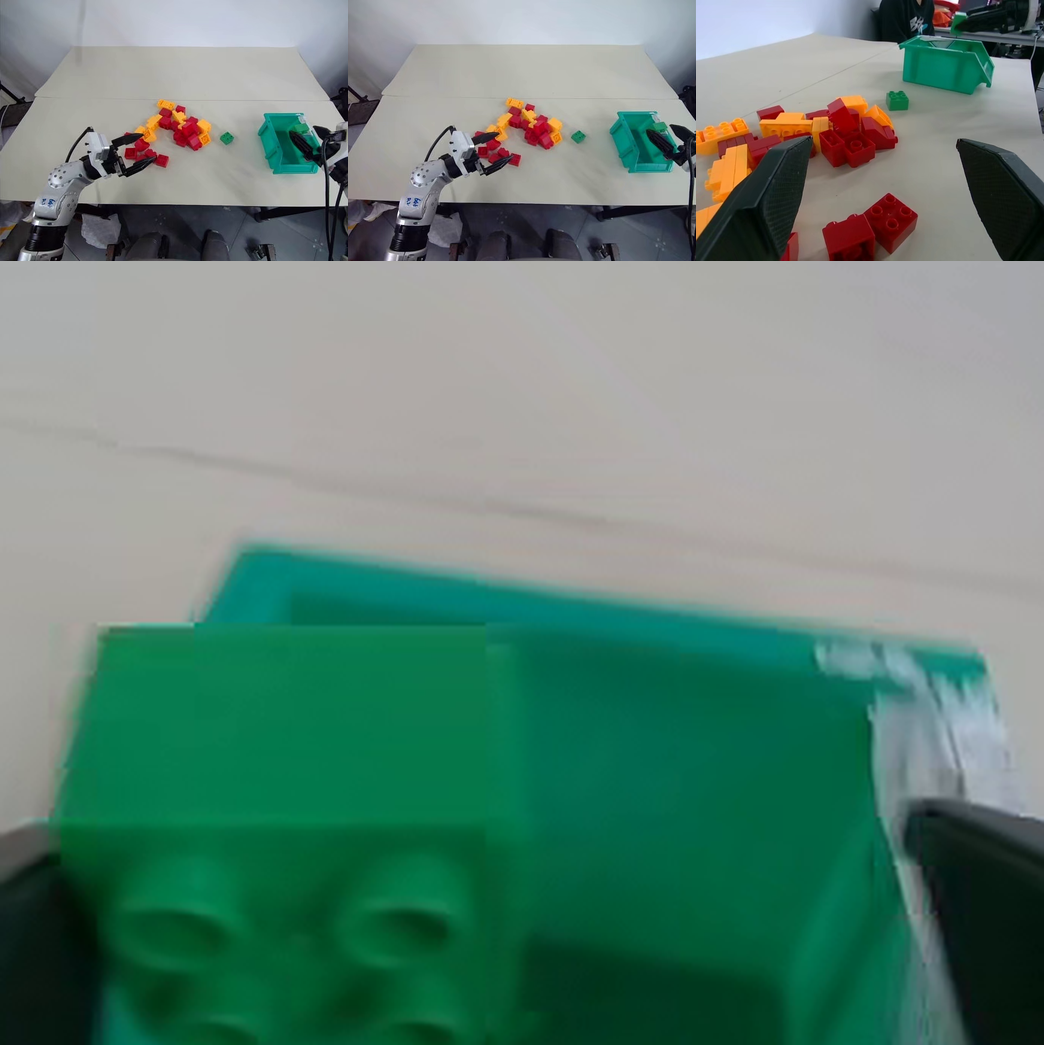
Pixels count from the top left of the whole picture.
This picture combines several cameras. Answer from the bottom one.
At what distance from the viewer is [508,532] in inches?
13.56

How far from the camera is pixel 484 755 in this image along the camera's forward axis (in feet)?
0.278

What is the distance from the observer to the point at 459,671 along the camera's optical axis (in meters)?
0.090

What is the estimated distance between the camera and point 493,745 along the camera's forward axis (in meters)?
0.085

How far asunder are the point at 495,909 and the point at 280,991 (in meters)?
0.019

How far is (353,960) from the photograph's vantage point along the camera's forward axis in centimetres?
8.4

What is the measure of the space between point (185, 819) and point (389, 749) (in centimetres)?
1.5

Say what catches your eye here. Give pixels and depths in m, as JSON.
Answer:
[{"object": "green block", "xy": [299, 834], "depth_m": 0.080}]

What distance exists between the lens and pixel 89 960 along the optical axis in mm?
86

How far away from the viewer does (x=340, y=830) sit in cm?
8.0

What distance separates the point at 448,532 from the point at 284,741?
26.0 cm

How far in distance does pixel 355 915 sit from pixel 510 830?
0.040 ft

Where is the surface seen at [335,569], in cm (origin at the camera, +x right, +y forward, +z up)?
(-3.0, 19.0, 1.3)

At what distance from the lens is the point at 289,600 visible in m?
0.186

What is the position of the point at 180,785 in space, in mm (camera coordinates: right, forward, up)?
(-23, 81, -9)
